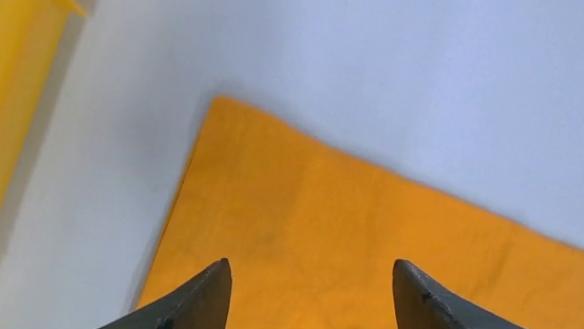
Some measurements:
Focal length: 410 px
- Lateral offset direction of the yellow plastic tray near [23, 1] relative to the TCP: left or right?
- Left
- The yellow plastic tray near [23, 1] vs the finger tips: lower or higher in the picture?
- Higher
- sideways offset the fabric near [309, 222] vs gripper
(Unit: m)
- Right 0.003 meters
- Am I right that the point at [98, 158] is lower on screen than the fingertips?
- No
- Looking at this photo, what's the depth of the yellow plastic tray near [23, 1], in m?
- Around 0.140 meters
